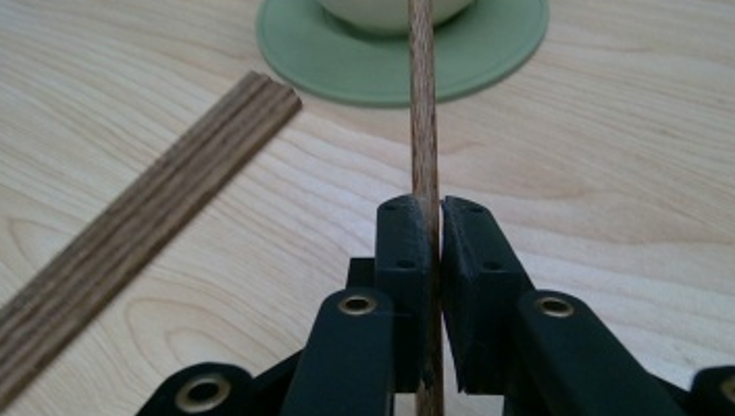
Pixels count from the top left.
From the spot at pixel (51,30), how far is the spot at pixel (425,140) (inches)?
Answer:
It's about 11 in.
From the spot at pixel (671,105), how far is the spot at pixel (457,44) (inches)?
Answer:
It's about 4 in.
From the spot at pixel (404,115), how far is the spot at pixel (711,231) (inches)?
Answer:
It's about 5 in.
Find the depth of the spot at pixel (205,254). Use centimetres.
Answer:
Roughly 18 cm.
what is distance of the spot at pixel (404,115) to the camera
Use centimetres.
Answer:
I'd say 21 cm.
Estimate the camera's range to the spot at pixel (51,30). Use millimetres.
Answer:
About 281 mm.
